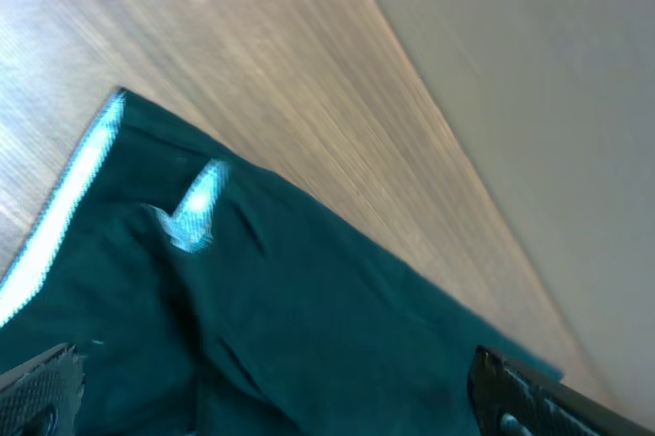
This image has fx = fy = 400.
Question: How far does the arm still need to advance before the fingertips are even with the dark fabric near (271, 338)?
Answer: roughly 5.6 inches

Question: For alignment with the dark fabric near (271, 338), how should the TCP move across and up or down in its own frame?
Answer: left: 0.2 inches, down: 4.8 inches

